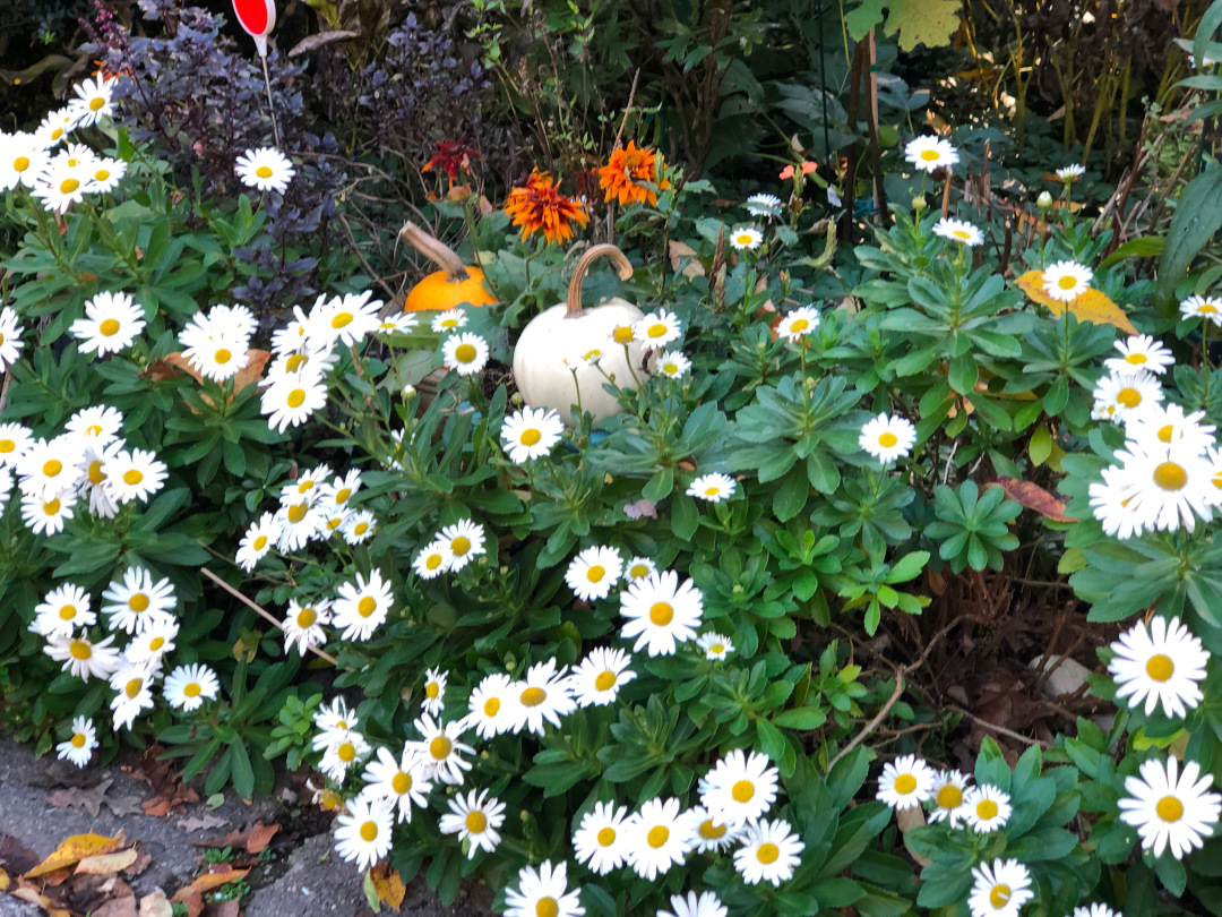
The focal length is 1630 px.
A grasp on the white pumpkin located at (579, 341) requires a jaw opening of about 0.12 meters.
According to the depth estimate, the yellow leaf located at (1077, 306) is 1.36 meters from the camera.
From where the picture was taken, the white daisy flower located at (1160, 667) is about 1.07 meters away.
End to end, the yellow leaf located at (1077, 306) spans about 0.11 meters.
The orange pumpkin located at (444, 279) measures 0.10 meters across.
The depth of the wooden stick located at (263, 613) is 1.44 meters.
